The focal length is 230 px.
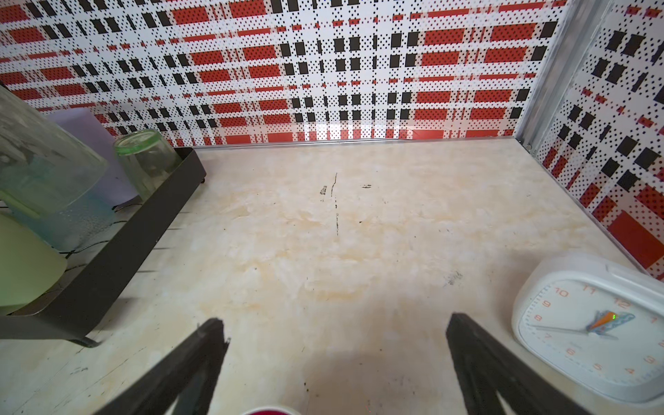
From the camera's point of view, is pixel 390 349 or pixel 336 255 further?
pixel 336 255

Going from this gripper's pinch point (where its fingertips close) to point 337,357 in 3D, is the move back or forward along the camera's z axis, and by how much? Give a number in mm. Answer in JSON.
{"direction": "forward", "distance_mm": 137}

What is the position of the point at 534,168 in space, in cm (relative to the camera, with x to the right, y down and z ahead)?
(35.8, -5.9, 41.5)

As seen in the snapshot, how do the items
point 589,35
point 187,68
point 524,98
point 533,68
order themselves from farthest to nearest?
point 187,68
point 524,98
point 533,68
point 589,35

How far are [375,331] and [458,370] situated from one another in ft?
0.56

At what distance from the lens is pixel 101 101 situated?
1.884 ft

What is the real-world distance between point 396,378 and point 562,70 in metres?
0.55

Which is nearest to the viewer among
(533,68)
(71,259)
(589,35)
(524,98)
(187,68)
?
(71,259)

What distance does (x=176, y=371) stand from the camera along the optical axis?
6.9cm

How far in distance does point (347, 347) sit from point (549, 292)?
7.25 inches

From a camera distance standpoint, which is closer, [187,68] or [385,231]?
[385,231]

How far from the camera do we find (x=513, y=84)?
0.46m

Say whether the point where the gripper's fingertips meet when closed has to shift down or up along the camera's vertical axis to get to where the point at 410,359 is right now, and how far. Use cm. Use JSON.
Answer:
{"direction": "down", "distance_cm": 9.0}

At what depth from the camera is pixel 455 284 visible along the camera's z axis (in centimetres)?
27.6

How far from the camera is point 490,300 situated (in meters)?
0.26

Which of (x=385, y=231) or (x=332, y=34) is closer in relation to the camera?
(x=385, y=231)

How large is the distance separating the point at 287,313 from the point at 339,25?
1.550ft

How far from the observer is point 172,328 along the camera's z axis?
26.5 centimetres

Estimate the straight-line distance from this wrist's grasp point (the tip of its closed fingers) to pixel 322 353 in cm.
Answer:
16.7

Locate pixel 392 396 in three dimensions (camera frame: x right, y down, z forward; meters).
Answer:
(0.052, 0.160, 0.207)

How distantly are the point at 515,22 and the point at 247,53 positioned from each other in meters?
0.51

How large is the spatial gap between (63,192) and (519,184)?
635 mm

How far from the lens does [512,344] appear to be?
227 mm

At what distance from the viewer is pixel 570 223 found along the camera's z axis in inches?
12.77

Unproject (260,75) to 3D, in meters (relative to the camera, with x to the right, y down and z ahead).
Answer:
(-0.162, -0.266, 0.514)

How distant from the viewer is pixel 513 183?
39.3cm

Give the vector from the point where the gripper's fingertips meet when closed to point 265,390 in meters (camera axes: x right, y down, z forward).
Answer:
(-0.065, 0.111, 0.121)
